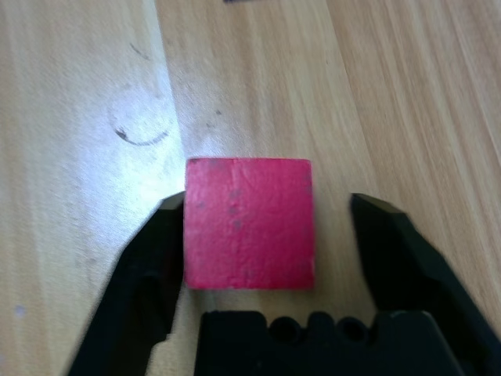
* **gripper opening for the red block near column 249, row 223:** 1.6 in
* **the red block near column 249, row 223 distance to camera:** 3.8 in
